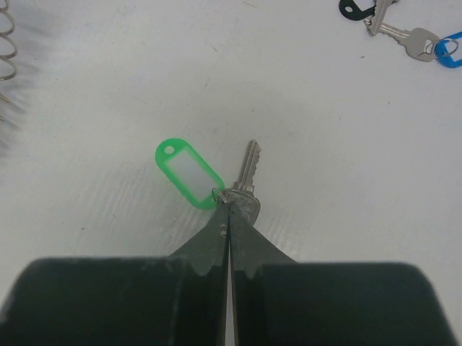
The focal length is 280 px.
If the picture were gradually cropped from its left side, which of the blue-tagged key at [450, 57] or the green tag at [183, 166] would survive longer?
the blue-tagged key
If the arm adds an item to the left end of the row formed by the green tag at [183, 166] and the blue-tagged key at [450, 57], which one does it go next to, the green tag at [183, 166] or the blue-tagged key at [450, 57]?
the green tag
